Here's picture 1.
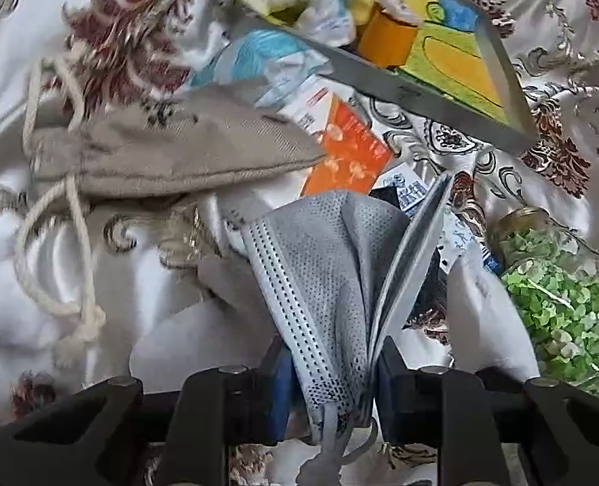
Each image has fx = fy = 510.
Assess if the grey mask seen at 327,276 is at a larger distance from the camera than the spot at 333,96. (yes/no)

no

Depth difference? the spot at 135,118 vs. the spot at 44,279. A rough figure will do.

Around 3 cm, I think.

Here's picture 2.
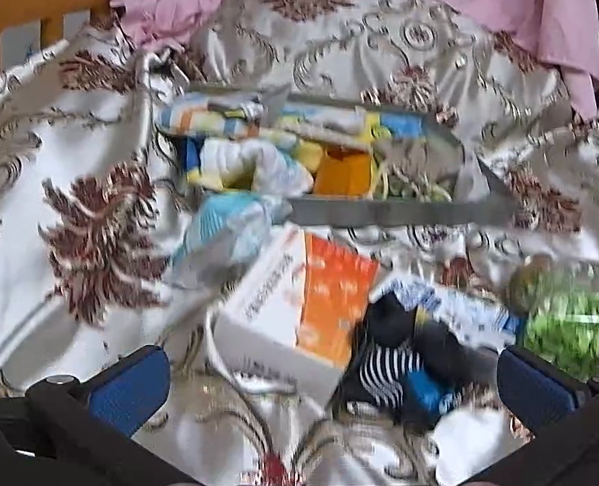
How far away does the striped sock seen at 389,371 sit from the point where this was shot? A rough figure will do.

The camera is 31 cm from the striped sock seen at 389,371.

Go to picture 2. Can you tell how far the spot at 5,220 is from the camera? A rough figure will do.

It's about 30 cm away.

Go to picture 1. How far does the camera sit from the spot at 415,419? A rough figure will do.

Roughly 10 cm.

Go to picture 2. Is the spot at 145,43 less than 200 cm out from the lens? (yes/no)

yes

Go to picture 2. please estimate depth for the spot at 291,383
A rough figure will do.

Approximately 28 cm.

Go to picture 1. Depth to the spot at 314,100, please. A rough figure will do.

33 cm, roughly.

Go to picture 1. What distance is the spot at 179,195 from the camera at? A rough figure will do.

The spot at 179,195 sits about 25 cm away.

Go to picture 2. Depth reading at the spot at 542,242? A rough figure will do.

50 cm, roughly.

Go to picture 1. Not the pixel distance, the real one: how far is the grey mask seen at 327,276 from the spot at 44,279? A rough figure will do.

Looks like 12 cm.

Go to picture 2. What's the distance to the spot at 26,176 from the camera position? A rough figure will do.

The spot at 26,176 sits about 34 cm away.

